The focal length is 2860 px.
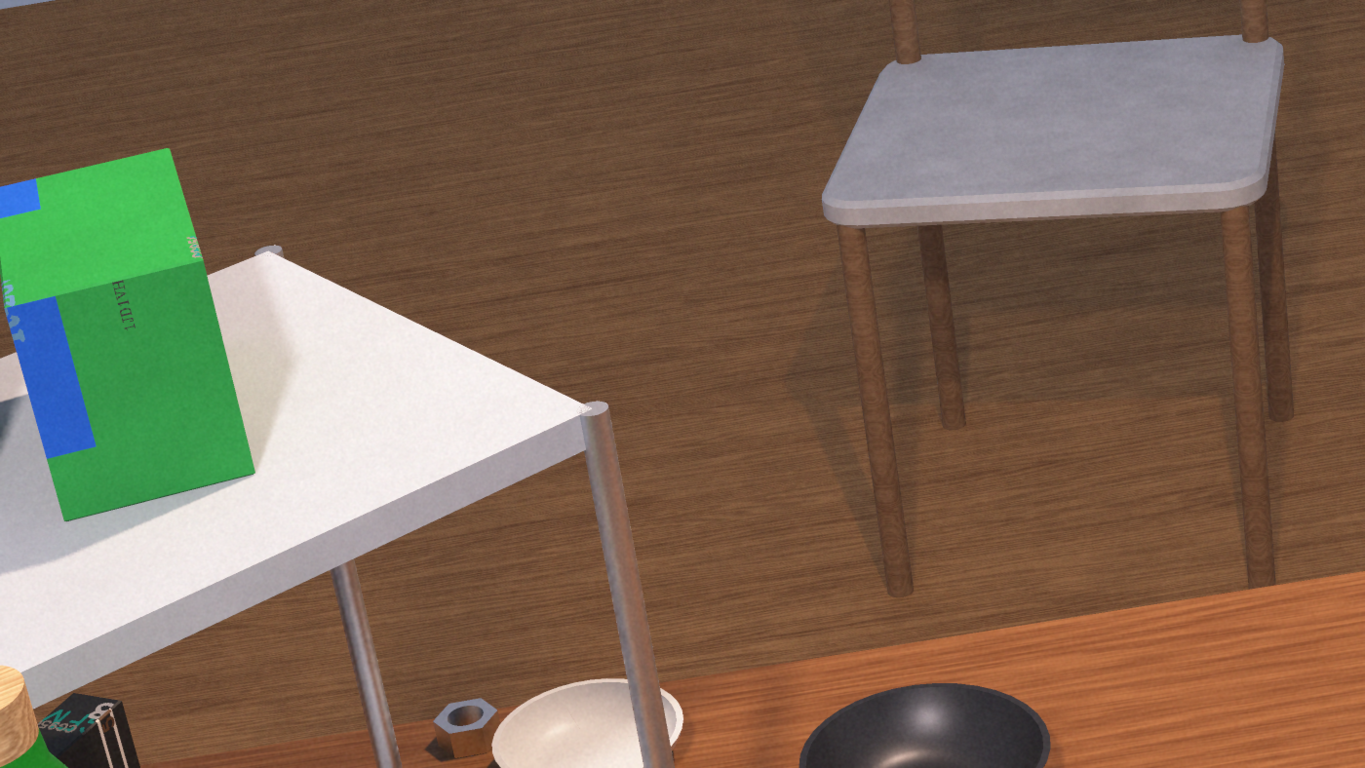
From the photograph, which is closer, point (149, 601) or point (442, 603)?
point (149, 601)

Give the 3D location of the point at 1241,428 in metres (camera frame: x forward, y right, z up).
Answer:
(2.855, 0.559, -0.044)

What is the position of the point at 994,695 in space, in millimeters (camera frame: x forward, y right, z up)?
(1214, 133, -132)

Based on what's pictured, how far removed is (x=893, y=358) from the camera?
356.4 centimetres

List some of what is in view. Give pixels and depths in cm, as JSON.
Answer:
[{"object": "box", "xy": [118, 335], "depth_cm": 92.6}]

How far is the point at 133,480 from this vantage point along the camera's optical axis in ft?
3.11

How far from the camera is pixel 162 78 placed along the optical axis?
5.02m

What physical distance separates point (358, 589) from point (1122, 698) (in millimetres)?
335

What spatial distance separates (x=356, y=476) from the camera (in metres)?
0.94

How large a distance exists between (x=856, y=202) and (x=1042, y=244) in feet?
3.34

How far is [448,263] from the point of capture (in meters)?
4.06

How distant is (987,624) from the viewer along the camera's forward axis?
296.3cm

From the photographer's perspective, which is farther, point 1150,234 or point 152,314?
point 1150,234

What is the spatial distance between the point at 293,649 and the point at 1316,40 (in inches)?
78.85

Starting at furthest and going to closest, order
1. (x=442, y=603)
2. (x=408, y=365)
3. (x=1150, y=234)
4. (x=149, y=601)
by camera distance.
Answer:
(x=1150, y=234) → (x=442, y=603) → (x=408, y=365) → (x=149, y=601)

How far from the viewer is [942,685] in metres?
1.23

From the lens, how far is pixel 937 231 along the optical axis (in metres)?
3.26
